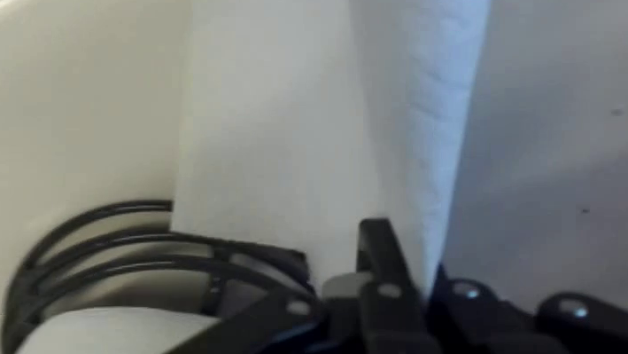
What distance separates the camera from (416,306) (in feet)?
0.402

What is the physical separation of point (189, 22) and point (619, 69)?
0.157 meters

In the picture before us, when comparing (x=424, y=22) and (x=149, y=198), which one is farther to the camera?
(x=149, y=198)

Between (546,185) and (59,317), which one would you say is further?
(546,185)

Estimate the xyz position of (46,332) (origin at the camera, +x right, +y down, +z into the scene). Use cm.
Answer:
(-9.9, 5.7, 23.3)

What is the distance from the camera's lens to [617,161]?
271 mm

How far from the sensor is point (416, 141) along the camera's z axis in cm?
15.1

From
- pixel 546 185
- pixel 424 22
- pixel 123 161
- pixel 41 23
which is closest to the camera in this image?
pixel 424 22

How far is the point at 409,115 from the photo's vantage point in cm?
15.2

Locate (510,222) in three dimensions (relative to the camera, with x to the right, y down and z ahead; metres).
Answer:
(0.084, 0.020, 0.285)

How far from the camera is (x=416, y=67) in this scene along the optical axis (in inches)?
5.93

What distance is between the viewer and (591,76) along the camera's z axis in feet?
0.817

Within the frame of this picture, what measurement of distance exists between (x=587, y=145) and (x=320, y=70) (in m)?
0.116

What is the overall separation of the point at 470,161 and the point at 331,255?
0.067 metres

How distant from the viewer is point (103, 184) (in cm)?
25.8

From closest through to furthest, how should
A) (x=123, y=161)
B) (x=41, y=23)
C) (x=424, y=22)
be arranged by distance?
(x=424, y=22), (x=41, y=23), (x=123, y=161)

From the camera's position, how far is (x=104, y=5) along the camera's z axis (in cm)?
21.9

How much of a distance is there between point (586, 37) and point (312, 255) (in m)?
0.130

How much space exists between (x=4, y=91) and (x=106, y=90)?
3.7cm

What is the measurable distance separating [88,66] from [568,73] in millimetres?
175

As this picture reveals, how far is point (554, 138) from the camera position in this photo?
0.263m

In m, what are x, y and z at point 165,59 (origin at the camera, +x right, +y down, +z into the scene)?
(-0.054, -0.042, 0.232)

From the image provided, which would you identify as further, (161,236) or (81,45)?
(161,236)
